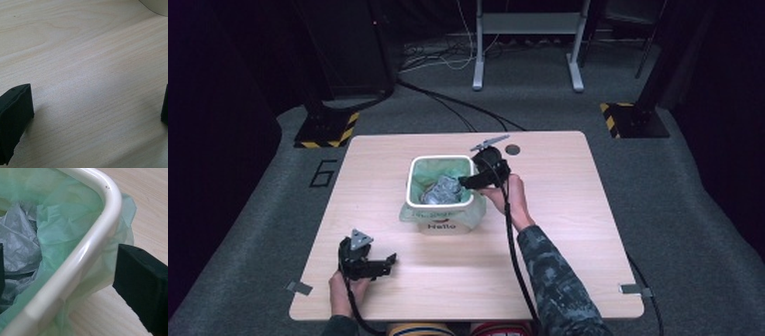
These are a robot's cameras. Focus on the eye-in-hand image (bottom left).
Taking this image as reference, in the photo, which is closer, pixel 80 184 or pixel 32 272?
pixel 80 184

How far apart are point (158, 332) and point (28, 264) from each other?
108 mm

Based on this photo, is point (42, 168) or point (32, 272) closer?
point (42, 168)

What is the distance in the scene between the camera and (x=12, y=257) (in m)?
0.157

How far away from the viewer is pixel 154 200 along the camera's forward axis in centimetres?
31.0

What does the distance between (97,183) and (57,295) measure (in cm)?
6.9

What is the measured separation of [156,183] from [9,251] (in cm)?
26.4

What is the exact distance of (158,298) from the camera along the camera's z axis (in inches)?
3.00

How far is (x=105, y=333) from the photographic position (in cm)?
21.9

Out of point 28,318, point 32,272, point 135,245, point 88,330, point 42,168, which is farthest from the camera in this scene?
point 135,245

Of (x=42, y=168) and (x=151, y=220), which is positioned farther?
(x=151, y=220)

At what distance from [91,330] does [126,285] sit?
0.142 metres

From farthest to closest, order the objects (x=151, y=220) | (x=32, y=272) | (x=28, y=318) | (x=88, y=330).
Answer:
1. (x=151, y=220)
2. (x=88, y=330)
3. (x=32, y=272)
4. (x=28, y=318)

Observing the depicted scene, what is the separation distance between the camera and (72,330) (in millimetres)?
215

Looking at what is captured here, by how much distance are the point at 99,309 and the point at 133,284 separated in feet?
0.488

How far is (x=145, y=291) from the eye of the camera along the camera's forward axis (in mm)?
83

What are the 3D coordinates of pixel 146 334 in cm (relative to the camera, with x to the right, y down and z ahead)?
(6.3, 8.5, 22.3)

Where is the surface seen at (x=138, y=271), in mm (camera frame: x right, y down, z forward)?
(21, 8, 86)

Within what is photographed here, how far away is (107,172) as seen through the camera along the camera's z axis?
333 mm

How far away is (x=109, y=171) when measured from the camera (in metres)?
0.334

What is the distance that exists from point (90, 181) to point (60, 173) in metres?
0.028

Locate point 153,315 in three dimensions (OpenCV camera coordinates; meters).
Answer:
(0.024, 0.023, 0.079)

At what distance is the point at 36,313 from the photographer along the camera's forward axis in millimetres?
80
